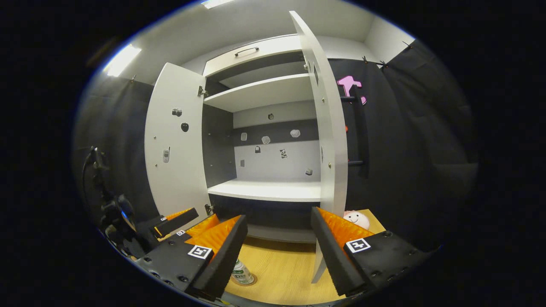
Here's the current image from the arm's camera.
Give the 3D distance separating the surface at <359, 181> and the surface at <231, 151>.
~81.5 cm
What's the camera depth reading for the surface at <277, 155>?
~65.1 cm
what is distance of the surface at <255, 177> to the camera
~69.5 cm
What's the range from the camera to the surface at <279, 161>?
~65.0 cm
